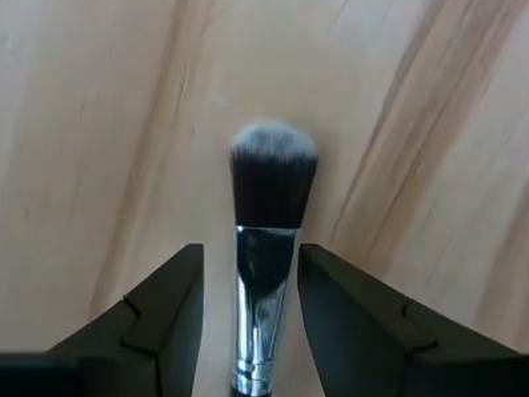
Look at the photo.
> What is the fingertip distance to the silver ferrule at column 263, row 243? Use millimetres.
6
